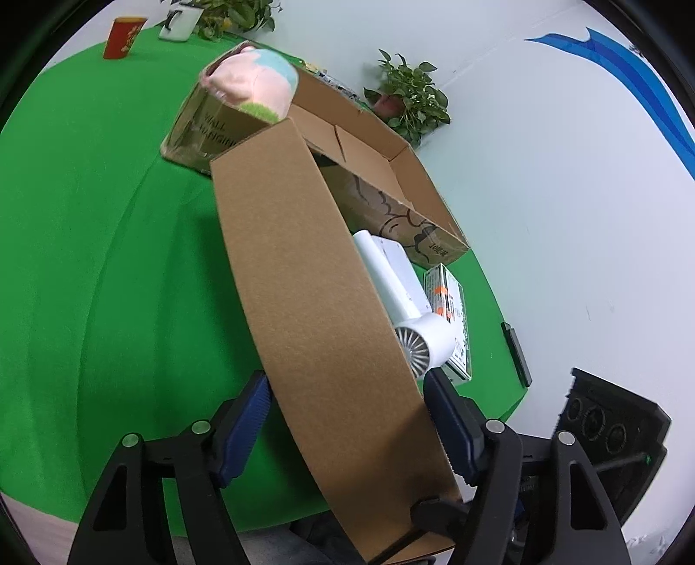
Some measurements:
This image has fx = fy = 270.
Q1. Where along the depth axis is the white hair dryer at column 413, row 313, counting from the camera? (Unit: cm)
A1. about 30.6 cm

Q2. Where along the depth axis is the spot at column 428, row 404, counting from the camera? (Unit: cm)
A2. about 10.7 cm

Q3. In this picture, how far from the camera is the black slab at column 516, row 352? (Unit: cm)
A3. about 63.6 cm

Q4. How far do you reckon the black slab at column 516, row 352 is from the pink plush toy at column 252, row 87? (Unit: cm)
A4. about 80.8 cm

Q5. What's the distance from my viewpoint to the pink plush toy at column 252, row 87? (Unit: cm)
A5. about 18.9 cm

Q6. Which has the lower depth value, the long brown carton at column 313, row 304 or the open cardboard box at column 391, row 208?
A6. the long brown carton

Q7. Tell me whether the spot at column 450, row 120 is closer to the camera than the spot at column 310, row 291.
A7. no

